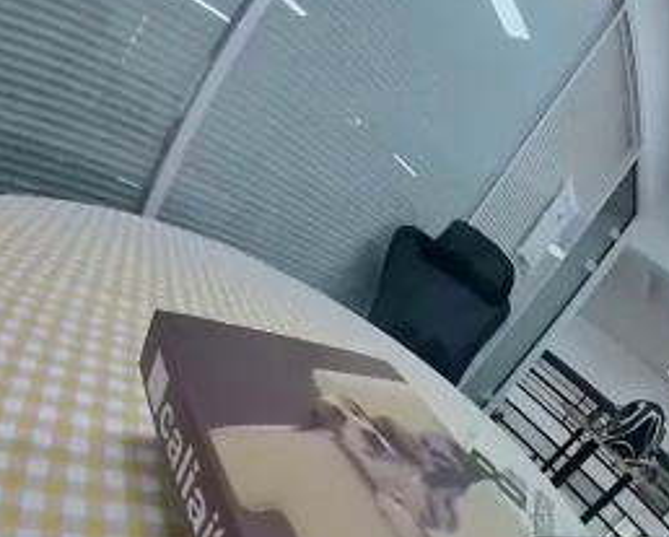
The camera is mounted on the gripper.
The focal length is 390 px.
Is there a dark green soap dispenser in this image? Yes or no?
no
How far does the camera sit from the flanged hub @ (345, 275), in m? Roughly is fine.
not in the image
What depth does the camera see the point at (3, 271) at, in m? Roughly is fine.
0.3
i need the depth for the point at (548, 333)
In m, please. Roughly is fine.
3.1
